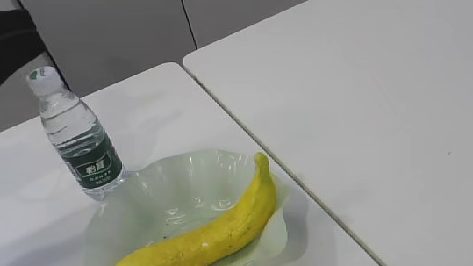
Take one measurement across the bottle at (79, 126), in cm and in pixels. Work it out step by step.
Real size ~ 5.9 cm
Edge pixels: (53, 144), (96, 116)
Size in pixels = sqrt((96 - 53)**2 + (144 - 116)**2) = 51 px
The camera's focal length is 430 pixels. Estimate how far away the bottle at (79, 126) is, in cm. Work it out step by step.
Distance = focal length * real size / size in pixels = 430 * 5.9 / 51 = 49.7 cm
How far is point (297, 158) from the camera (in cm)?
58.0
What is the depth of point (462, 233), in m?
0.451
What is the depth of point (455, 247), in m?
0.441
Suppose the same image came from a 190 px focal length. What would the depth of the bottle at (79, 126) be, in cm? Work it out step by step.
Distance = focal length * real size / size in pixels = 190 * 5.9 / 51 = 22.0 cm
